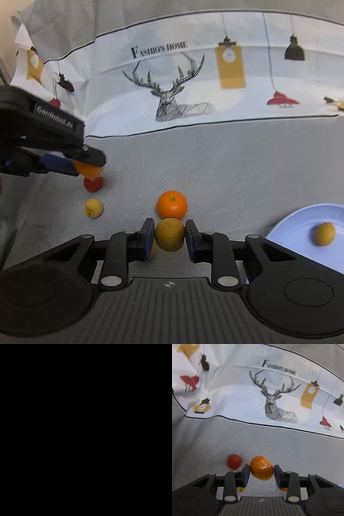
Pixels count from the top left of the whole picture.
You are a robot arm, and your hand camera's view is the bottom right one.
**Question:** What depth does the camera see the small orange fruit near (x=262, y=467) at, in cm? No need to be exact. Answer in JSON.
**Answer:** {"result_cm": 14}

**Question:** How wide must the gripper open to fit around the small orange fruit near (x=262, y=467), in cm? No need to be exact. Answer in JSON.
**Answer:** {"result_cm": 4}

